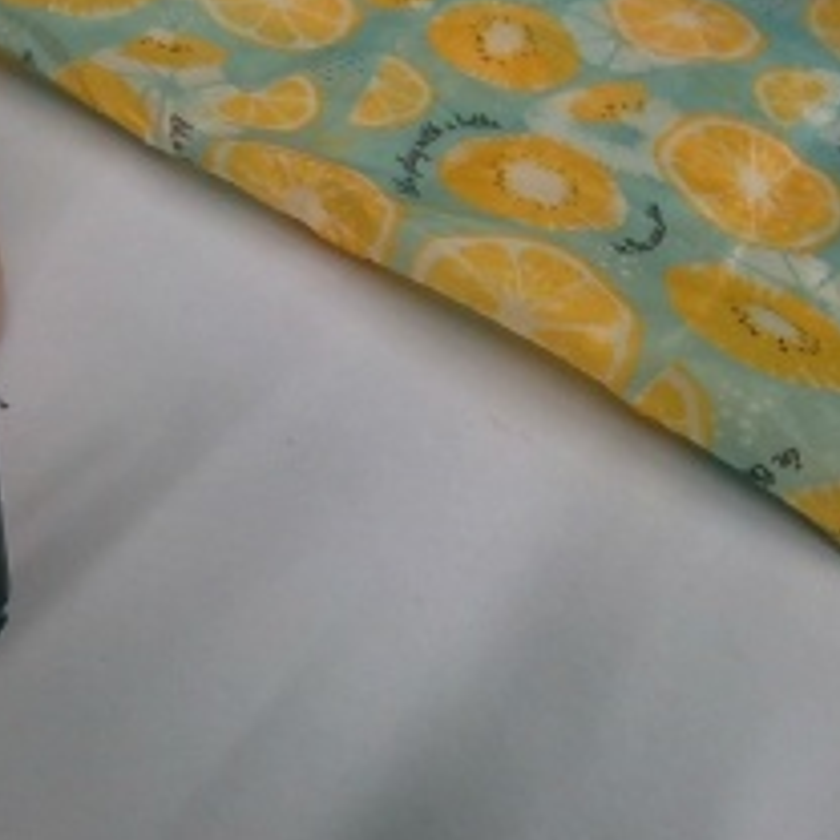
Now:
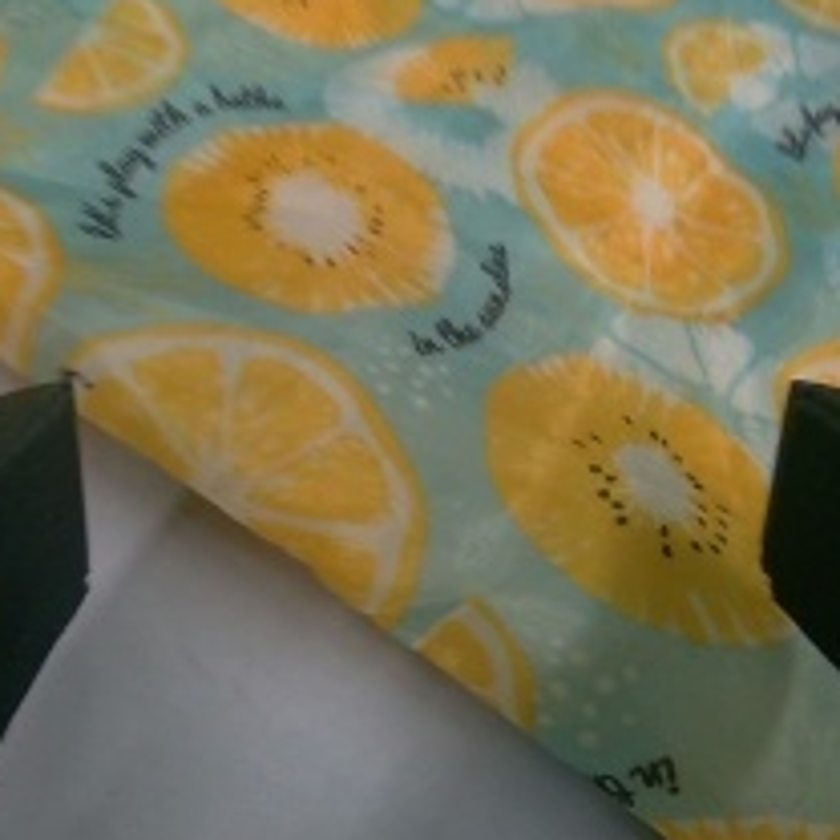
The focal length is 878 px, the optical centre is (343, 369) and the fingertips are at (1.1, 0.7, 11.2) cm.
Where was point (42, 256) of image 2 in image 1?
[387, 200]
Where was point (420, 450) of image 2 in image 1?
[631, 293]
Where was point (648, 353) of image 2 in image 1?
[758, 267]
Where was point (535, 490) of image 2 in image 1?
[701, 317]
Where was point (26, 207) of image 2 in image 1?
[365, 177]
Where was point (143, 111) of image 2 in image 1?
[415, 127]
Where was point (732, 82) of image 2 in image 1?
[804, 108]
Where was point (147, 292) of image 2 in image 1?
[454, 217]
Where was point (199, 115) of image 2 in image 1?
[449, 130]
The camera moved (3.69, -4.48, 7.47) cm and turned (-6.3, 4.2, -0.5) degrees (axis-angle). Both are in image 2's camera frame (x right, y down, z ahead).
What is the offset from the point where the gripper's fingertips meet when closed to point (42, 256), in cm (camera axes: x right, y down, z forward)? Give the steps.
Match in image 1: (387, 200)
Lens distortion: small
Corrected for the turn = (387, 200) rotated by (6.3, -4.2, 0.5) degrees = (325, 98)
Disparity in x = 325 - 42 = 283 px
Pixels from centre = 325 - 343 = -18 px
Depth = (focal length × move right - pixels from centre × move ahead) / disparity = (878 × 3.69 - (-18) × 7.47) / 283 = (3239.82 - (-134.46)) / 283 = 3374.28 / 283 = 11.9 cm
Right of the camera = (x - centre x) × depth / focal length = (42 - 343) × 11.9 / 878 = -4.1 cm
Down from the camera = (y - centre y) × depth / focal length = (256 - 369) × 11.9 / 878 = -1.5 cm
Offset = (right, down, depth) - fingertips = (-4.1, -1.5, 11.9) - (1.1, 0.7, 11.2) = (-5.2, -2.2, 0.7) cm
Would the fingertips close on that exact spot? no
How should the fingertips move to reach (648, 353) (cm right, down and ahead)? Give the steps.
Match in image 1: (758, 267)
Lens distortion: small
Corrected for the turn = (758, 267) rotated by (6.3, -4.2, 0.5) degrees = (690, 176)
Disparity in y = 176 - 353 = -177 px
Pixels from centre = 176 - 369 = -193 px
Depth = (focal length × move down - pixels from centre × move ahead) / disparity = (878 × (-4.48) - (-193) × 7.47) / (-177) = (-3933.44 - (-1441.71)) / (-177) = -2491.73 / (-177) = 14.1 cm
Right of the camera = (x - centre x) × depth / focal length = (648 - 343) × 14.1 / 878 = 4.9 cm
Down from the camera = (y - centre y) × depth / focal length = (353 - 369) × 14.1 / 878 = -0.3 cm
Offset = (right, down, depth) - fingertips = (4.9, -0.3, 14.1) - (1.1, 0.7, 11.2) = (3.8, -1.0, 2.9) cm
Would the fingertips close on that exact spot? no
